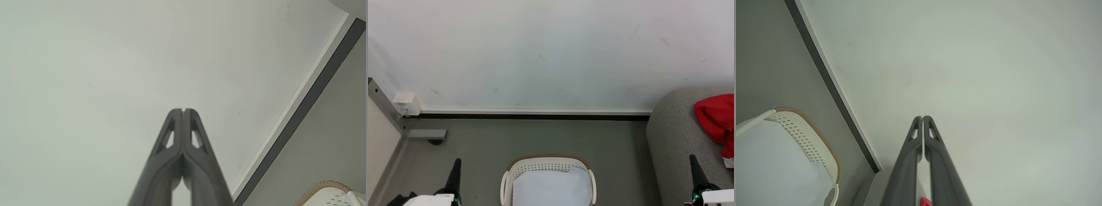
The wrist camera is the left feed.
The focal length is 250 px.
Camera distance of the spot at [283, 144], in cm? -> 76.9
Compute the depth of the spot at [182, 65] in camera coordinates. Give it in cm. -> 60.9
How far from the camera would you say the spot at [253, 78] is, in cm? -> 63.9
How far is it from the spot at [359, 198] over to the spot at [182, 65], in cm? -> 43.9
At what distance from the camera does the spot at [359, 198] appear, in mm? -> 375
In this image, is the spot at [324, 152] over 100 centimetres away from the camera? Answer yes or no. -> No.
